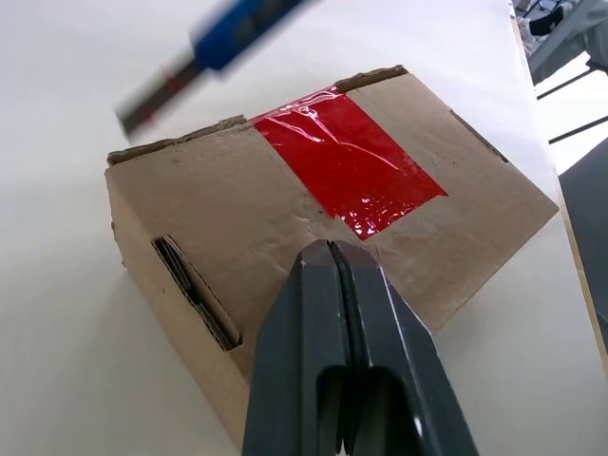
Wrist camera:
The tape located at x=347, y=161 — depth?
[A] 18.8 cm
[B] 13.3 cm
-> B
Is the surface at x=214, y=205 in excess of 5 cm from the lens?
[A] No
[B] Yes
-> B
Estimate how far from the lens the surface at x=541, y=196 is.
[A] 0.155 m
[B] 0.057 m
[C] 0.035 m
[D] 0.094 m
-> A
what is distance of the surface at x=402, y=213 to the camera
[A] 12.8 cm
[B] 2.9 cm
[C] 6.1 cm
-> A
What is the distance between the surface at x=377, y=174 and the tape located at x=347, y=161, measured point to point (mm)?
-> 12 mm.
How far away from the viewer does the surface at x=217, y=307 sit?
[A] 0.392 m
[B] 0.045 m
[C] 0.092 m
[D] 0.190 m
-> C
